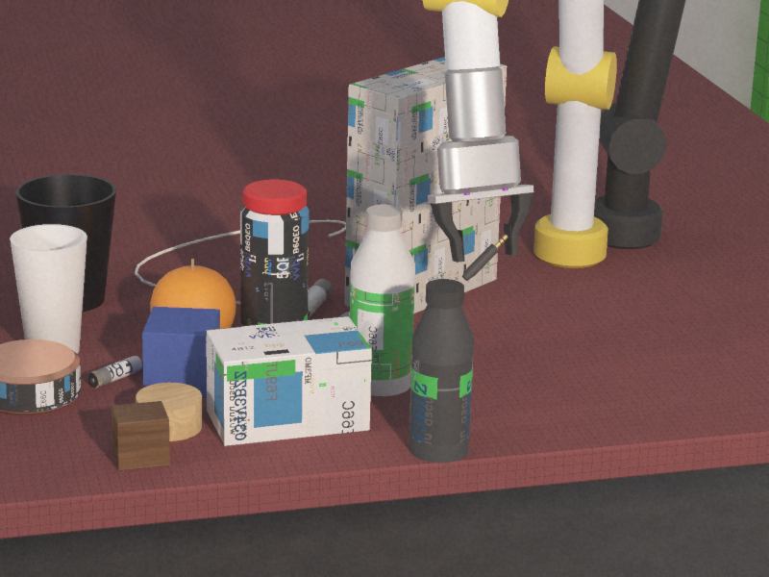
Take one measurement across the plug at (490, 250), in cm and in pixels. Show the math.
Real size ≈ 5.0 cm
Opposite edges: (464, 278), (506, 235)
Size in pixels = √((506 - 464)² + (278 - 235)²) = 60 px
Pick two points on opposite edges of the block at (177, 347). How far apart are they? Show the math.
Real size ≈ 5.4 cm
Opposite edges: (142, 341), (206, 352)
Size in pixels = √((206 - 142)² + (352 - 341)²) = 65 px
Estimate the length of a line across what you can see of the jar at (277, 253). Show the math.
Real size ≈ 5.9 cm
Opposite edges: (240, 253), (308, 253)
Size in pixels = 308 - 240 = 68 px
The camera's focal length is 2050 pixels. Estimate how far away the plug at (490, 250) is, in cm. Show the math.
Distance = focal length × real size / size in pixels = 2050 × 5.0 / 60 = 170.8 cm
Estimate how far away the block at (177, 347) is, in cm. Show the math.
Distance = focal length × real size / size in pixels = 2050 × 5.4 / 65 = 170.3 cm
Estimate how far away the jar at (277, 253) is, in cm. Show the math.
Distance = focal length × real size / size in pixels = 2050 × 5.9 / 68 = 177.9 cm
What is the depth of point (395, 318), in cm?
171.4
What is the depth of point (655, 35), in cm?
200.7
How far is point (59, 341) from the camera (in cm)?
178.1
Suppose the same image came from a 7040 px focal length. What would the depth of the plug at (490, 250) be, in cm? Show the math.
Distance = focal length × real size / size in pixels = 7040 × 5.0 / 60 = 586.7 cm
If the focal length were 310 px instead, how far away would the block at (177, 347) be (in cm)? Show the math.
Distance = focal length × real size / size in pixels = 310 × 5.4 / 65 = 25.8 cm
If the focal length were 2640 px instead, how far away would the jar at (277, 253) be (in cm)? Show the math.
Distance = focal length × real size / size in pixels = 2640 × 5.9 / 68 = 229.1 cm
